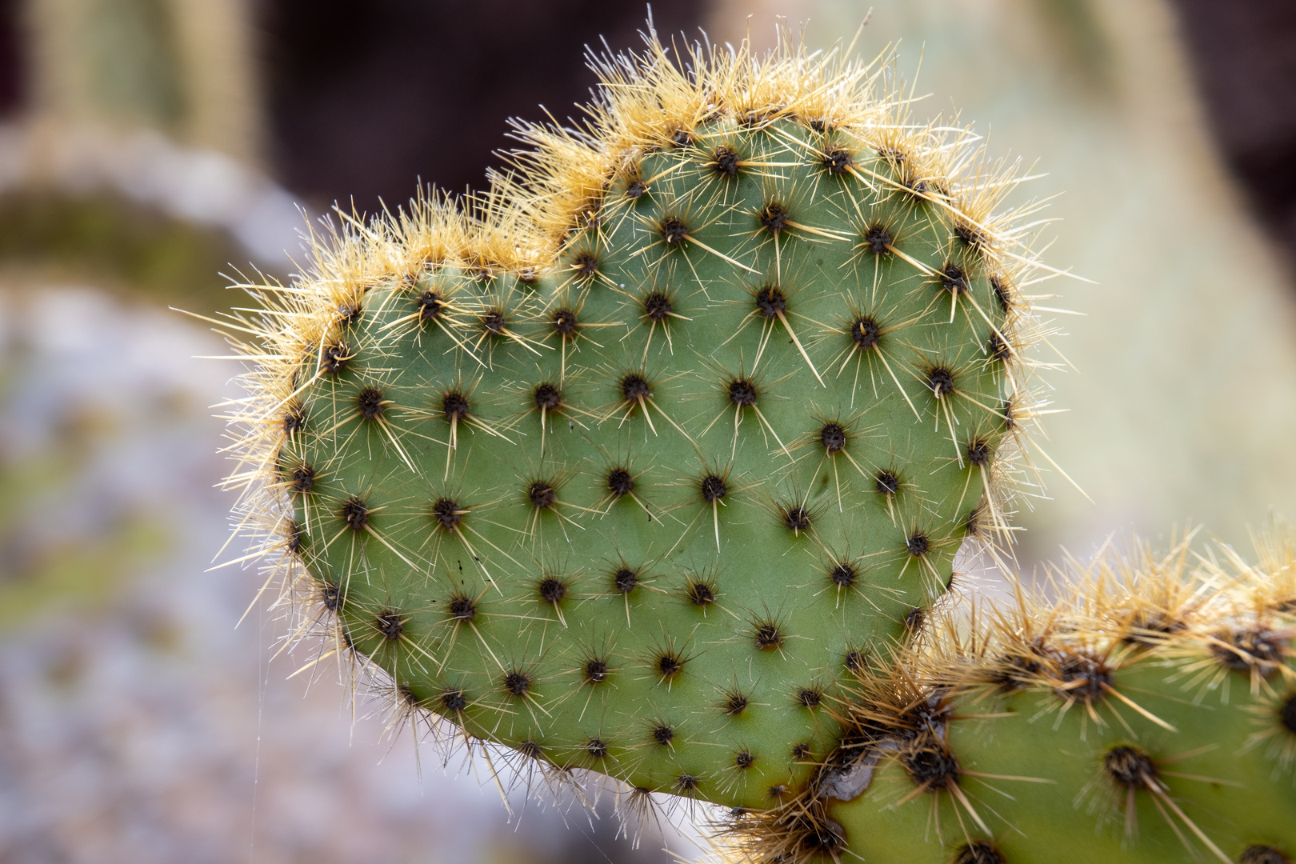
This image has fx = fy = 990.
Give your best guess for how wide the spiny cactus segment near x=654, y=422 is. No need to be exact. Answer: About 24 cm.
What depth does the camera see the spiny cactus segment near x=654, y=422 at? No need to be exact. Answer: 29 cm.
